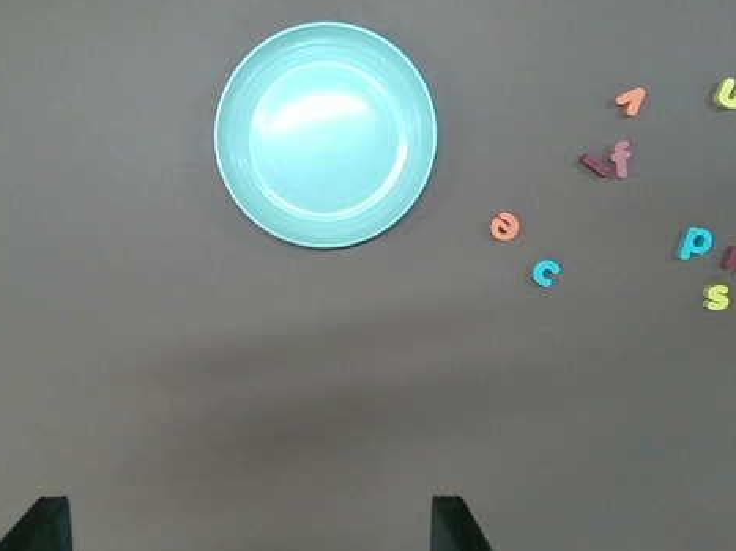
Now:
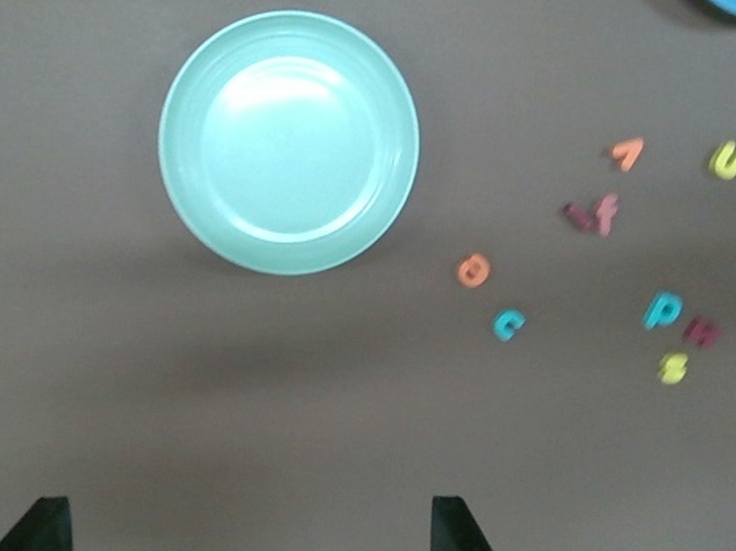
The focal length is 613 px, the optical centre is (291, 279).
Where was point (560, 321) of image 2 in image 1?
[594, 264]
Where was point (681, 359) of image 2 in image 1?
[723, 286]
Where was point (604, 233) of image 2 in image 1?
[622, 177]
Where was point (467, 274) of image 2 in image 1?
[499, 230]
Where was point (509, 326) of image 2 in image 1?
[547, 274]
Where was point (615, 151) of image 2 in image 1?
[619, 101]
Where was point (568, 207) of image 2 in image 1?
[583, 157]
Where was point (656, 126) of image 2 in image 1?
[654, 74]
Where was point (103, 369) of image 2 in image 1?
[187, 352]
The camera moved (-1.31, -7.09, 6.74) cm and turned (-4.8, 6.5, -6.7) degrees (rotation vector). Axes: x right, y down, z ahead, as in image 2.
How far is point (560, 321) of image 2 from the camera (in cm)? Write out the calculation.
Match in image 1: (594, 264)
Lens distortion: small
Corrected for the turn = (594, 264) rotated by (4.8, -6.5, 6.7) degrees = (515, 244)
Parallax in y = 244 - 321 = -77 px
Pixels from centre = 244 - 279 = -35 px
Depth = (focal length * move down - pixels from centre * move ahead) / parallax = (613 * (-7.09) - (-35) * 6.74) / (-77) = (-4346.17 - (-235.9)) / (-77) = -4110.27 / (-77) = 53.4 cm
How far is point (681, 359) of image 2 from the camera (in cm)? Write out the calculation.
Match in image 1: (723, 286)
Lens distortion: small
Corrected for the turn = (723, 286) rotated by (4.8, -6.5, 6.7) degrees = (626, 279)
Parallax in y = 279 - 359 = -80 px
Pixels from centre = 279 - 279 = 0 px
Depth = (focal length * move down - pixels from centre * move ahead) / parallax = (613 * (-7.09) - 0 * 6.74) / (-80) = (-4346.17 - 0) / (-80) = -4346.17 / (-80) = 54.3 cm
